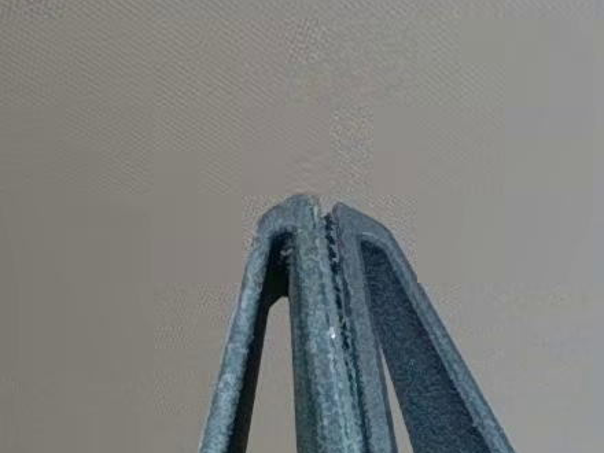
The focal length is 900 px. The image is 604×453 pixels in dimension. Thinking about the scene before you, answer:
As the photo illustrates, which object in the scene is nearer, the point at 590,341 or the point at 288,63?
the point at 288,63

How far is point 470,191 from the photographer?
29.8cm

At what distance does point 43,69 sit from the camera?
24.3 cm

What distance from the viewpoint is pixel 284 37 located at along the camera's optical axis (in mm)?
252

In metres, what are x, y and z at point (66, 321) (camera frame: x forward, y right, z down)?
(0.299, -0.081, 0.033)

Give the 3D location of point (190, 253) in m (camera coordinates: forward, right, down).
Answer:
(0.292, -0.038, 0.009)

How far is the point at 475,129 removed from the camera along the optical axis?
284 mm

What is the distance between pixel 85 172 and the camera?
0.871 feet

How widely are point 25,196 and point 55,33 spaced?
0.179 feet

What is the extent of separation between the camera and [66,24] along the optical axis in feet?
0.778

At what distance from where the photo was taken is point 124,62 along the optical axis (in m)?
0.247

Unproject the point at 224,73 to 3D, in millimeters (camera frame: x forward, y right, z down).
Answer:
(255, -23, -43)

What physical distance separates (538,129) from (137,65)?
5.01 inches

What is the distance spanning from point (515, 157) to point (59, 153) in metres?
0.143

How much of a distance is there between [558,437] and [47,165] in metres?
0.252

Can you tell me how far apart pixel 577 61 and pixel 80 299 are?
0.174 metres

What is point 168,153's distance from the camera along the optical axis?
26.7cm

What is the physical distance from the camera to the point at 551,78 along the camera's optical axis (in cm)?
27.8

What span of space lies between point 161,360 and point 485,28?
15.7cm
